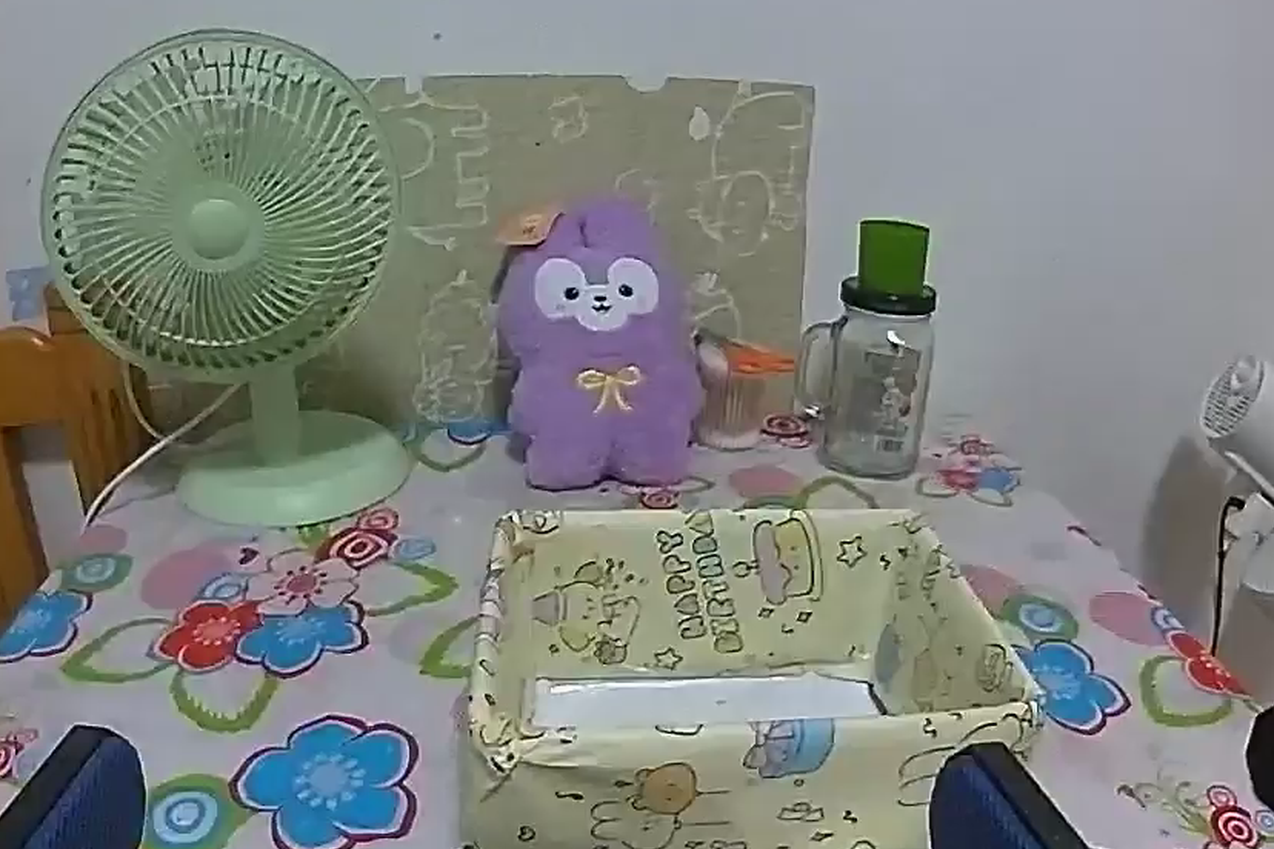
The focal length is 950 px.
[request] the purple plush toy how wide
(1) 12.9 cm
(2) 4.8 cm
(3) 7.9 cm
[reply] 1
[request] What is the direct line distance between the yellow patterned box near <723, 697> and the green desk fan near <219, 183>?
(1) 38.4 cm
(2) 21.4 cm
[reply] 1
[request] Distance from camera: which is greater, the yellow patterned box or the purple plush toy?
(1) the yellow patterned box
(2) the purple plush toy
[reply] 2
